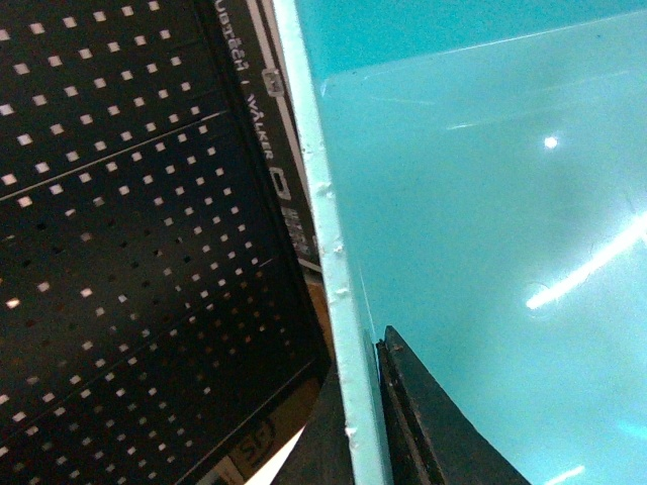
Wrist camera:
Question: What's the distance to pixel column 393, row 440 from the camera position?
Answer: 3.3 in, roughly.

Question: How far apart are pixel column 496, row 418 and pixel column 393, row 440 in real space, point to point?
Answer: 3.3 in or so.

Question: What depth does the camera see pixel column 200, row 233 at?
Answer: That's 27.9 in.

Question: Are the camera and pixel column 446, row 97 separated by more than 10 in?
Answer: no

